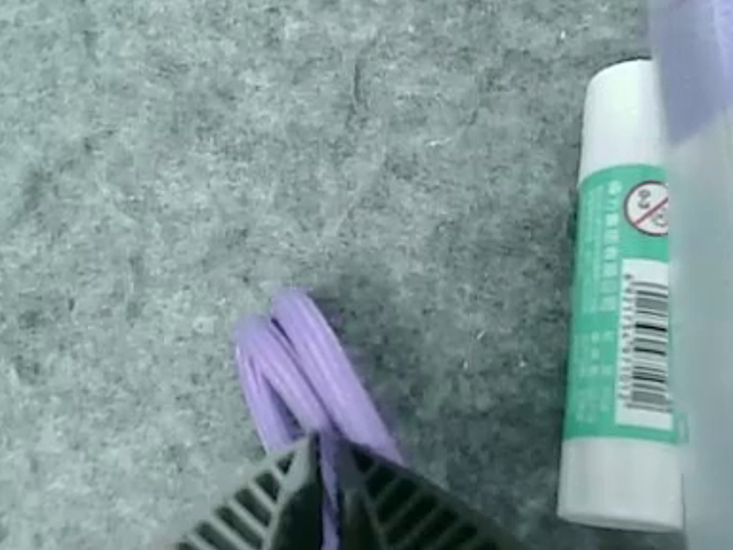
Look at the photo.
From the spot at pixel (607,148) to the green-and-white glue stick @ (623,321) it is 33 millimeters.
Of the green-and-white glue stick @ (623,321) and the spot at pixel (375,186), the one farther from the camera is the spot at pixel (375,186).
The estimated depth of the spot at pixel (579,115) from the camera is 173 millimeters.
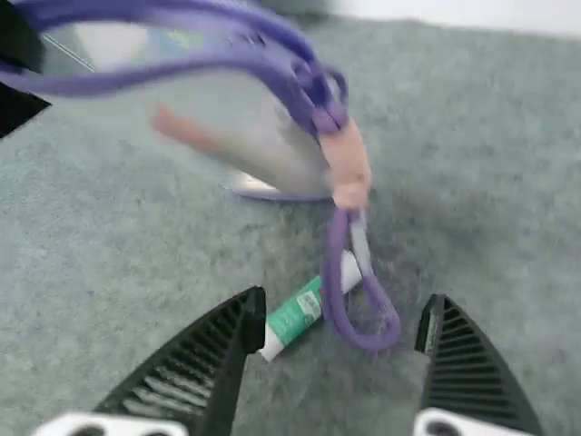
From the spot at pixel (391,172) to the glue stick @ (294,313) it is 143 millimeters.
Of the spot at pixel (431,76) and the glue stick @ (294,313), the one farther from the camera is the spot at pixel (431,76).
The estimated depth of the spot at pixel (503,294) from the camera is 236 millimeters.
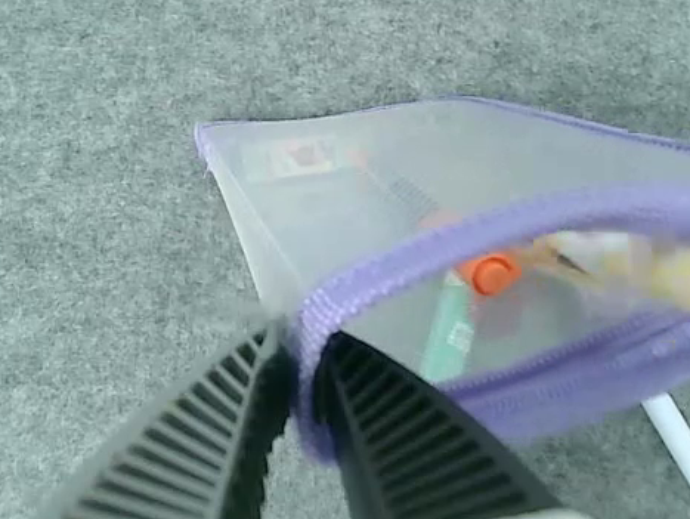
From the spot at pixel (8,429) to the spot at pixel (104,512) it is 243 millimeters.
Of the spot at pixel (8,429) and the spot at pixel (288,402), the one farther from the camera is the spot at pixel (8,429).
The estimated depth of the spot at pixel (680,92) from the camera is 324 millimeters.
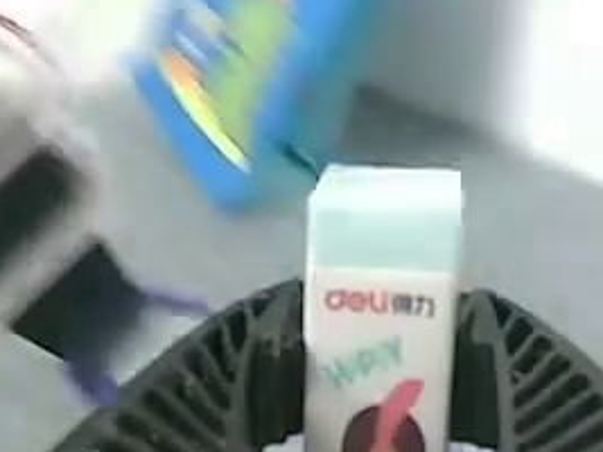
From the spot at pixel (516,168) to the spot at pixel (581,71) it is 74 millimeters.
Of the spot at pixel (595,299) and the spot at pixel (581,71), the one farther from the camera is the spot at pixel (581,71).
The estimated depth of the spot at pixel (561,231) from the camera is 563 millimeters.
